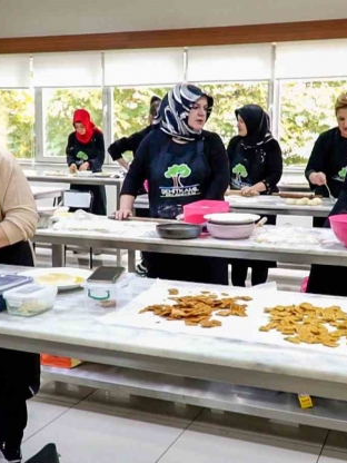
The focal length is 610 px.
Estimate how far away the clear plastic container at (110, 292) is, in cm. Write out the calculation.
Endpoints: (84, 289), (136, 277)
Real size ≈ 13.7 cm
Size in the image = √((136 − 84)² + (289 − 277)²) = 53 px
Depth = focal length × real size ÷ size in the image = 610 × 13.7 ÷ 53 = 157.7 cm
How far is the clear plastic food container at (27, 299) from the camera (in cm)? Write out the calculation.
Endpoints: (5, 304), (57, 291)
Real size ≈ 13.0 cm
Size in the image = √((57 − 5)² + (304 − 291)²) = 54 px
Depth = focal length × real size ÷ size in the image = 610 × 13.0 ÷ 54 = 146.9 cm
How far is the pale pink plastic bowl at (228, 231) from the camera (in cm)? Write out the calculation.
Endpoints: (206, 226), (256, 227)
Real size ≈ 20.8 cm
Size in the image = √((256 − 206)² + (227 − 226)²) = 50 px
Depth = focal length × real size ÷ size in the image = 610 × 20.8 ÷ 50 = 253.8 cm
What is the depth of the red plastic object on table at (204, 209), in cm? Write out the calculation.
Endpoints: (182, 217), (229, 205)
Real size ≈ 21.9 cm
Size in the image = √((229 − 182)² + (217 − 205)²) = 49 px
Depth = focal length × real size ÷ size in the image = 610 × 21.9 ÷ 49 = 272.6 cm
